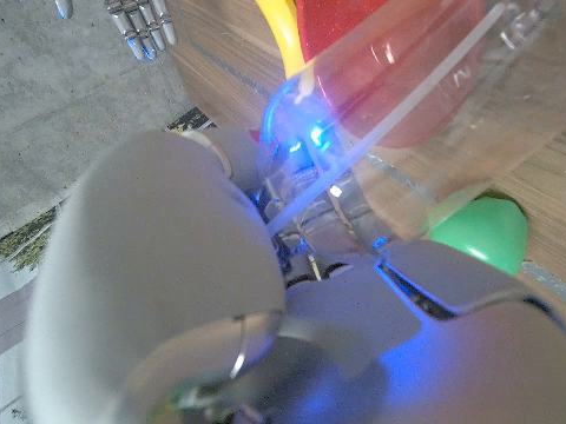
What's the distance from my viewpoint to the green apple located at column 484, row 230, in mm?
About 208 millimetres.

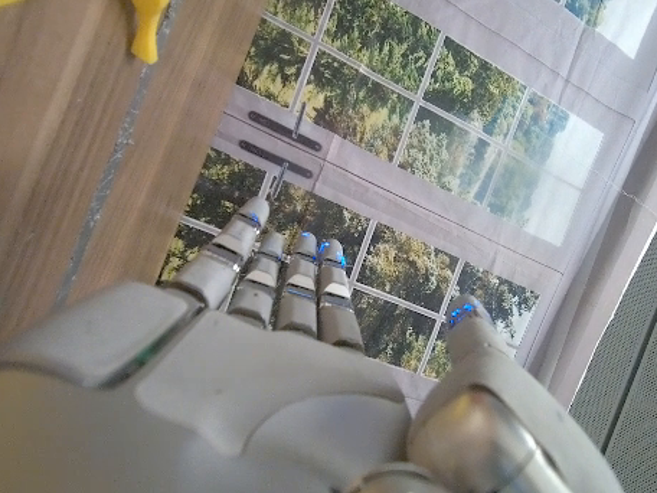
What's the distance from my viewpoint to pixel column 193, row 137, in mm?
About 434 millimetres.

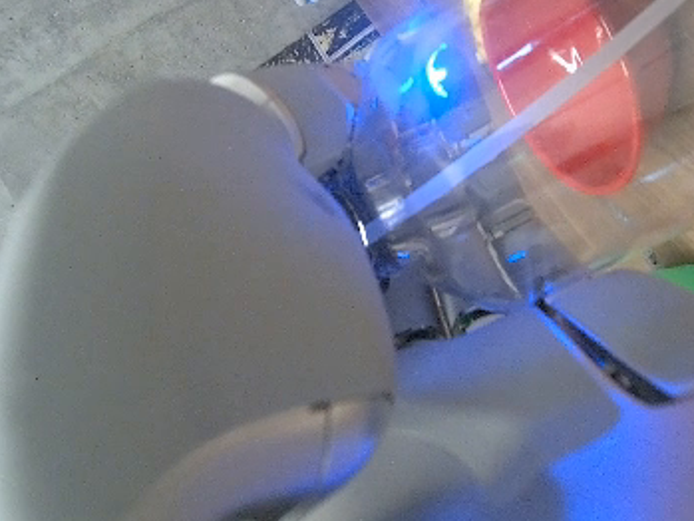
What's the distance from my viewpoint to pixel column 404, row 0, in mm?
About 651 millimetres.

